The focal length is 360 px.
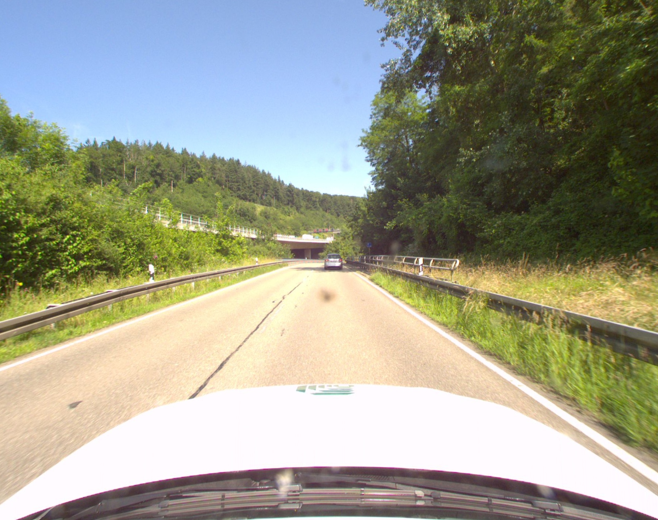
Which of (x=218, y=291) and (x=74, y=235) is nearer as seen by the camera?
(x=74, y=235)

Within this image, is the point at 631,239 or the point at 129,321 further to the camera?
the point at 631,239

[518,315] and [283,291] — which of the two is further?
[283,291]

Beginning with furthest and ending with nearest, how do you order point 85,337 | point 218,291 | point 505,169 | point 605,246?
1. point 505,169
2. point 218,291
3. point 605,246
4. point 85,337

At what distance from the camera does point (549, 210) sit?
14.8 metres

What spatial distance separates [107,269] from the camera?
13286mm

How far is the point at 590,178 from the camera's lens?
1388 cm

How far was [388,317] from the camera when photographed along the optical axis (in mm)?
8457

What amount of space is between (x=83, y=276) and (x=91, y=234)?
1437mm

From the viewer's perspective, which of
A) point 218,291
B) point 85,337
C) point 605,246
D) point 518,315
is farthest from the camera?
point 218,291

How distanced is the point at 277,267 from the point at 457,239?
22.0 meters

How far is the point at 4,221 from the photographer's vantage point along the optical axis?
328 inches

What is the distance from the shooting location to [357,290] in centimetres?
1488

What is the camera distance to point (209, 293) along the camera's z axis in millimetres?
14326

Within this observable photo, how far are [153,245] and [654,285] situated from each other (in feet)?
57.8

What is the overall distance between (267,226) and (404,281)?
48371 mm

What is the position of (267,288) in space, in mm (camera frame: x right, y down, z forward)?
(-2759, 1257, 15919)

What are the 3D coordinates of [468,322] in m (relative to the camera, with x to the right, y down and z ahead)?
(2.59, 1.14, 6.78)

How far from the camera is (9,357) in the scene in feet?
17.4

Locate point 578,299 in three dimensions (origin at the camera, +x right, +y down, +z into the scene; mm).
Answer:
(4615, 709, 6789)

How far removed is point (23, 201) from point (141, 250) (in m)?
5.76

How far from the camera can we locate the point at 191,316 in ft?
29.8

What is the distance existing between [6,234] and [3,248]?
419 millimetres
